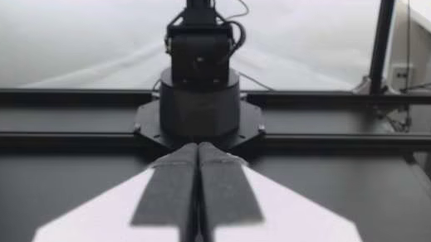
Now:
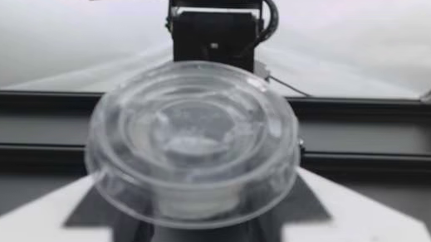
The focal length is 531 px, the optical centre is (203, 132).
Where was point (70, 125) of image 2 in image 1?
[88, 116]
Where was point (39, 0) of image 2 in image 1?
[54, 14]
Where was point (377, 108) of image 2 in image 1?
[320, 98]
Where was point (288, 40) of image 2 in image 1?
[253, 42]
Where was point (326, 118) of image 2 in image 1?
[282, 106]
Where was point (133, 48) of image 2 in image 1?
[128, 50]
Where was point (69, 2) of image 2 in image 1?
[77, 15]
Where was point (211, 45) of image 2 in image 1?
[198, 59]
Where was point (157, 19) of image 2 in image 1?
[147, 26]
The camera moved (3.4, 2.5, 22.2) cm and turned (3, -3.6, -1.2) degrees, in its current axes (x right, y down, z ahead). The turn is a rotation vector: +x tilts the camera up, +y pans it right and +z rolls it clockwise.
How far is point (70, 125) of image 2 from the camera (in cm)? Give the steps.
In image 1: (88, 116)
Lens distortion: small
Corrected for the turn = (88, 116) rotated by (-3, 3.6, 1.2) degrees = (123, 142)
Parallax in x = 123 - 70 = 53 px
Pixels from centre = 123 - 203 = -80 px
Depth = (focal length × move right - pixels from centre × move ahead) / parallax = (531 × 3.4 - (-80) × 22.2) / 53 = (1805.4 - (-1776)) / 53 = 3581.4 / 53 = 67.6 cm
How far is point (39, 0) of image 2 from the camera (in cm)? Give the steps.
In image 1: (54, 14)
Lens distortion: small
Corrected for the turn = (54, 14) rotated by (-3, 3.6, 1.2) degrees = (93, 42)
Parallax in x = 93 - 39 = 54 px
Pixels from centre = 93 - 203 = -110 px
Depth = (focal length × move right - pixels from centre × move ahead) / parallax = (531 × 3.4 - (-110) × 22.2) / 54 = (1805.4 - (-2442)) / 54 = 4247.4 / 54 = 78.7 cm
